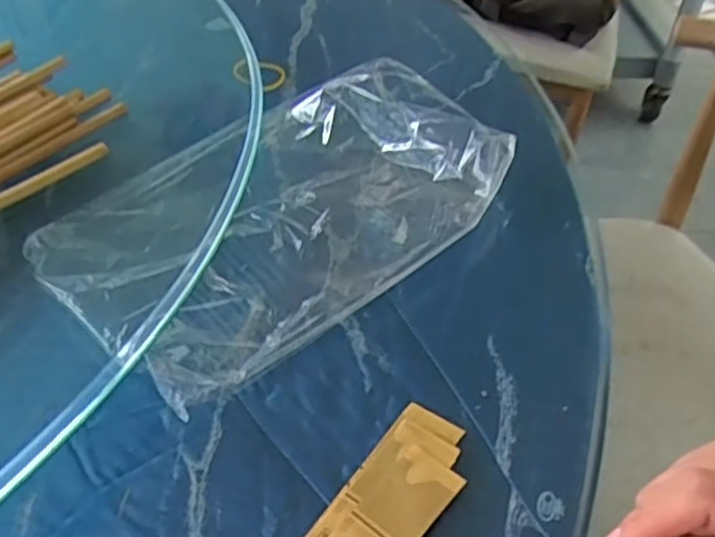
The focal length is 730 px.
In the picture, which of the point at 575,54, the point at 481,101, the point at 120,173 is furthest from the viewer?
the point at 575,54

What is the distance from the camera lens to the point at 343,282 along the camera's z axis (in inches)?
17.01

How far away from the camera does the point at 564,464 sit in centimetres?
35.1

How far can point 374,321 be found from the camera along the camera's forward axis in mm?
414

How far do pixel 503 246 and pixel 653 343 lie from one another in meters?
0.43

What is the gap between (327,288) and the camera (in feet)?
1.41

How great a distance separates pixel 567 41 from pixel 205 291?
114.4 cm

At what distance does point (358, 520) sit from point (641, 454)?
1.598ft

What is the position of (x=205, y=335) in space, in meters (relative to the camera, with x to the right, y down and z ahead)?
(-0.083, 0.037, 0.400)

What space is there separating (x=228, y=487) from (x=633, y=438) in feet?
1.68

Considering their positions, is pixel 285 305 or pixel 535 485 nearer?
pixel 535 485

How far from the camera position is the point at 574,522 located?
331 millimetres

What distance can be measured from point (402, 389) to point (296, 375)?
5.6 cm

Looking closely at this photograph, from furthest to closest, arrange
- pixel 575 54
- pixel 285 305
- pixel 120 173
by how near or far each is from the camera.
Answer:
pixel 575 54 → pixel 120 173 → pixel 285 305

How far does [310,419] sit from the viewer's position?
0.37 m

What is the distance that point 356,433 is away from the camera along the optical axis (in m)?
0.36

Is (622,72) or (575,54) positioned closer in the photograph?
(575,54)

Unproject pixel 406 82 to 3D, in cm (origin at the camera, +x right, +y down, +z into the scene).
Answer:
(3.7, -13.9, 55.1)

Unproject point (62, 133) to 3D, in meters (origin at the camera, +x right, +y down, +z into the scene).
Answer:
(-0.191, -0.088, 0.475)

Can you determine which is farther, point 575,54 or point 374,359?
point 575,54

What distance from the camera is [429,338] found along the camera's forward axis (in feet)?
1.33

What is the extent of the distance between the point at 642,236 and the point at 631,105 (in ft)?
3.65

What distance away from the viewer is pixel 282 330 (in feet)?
1.33
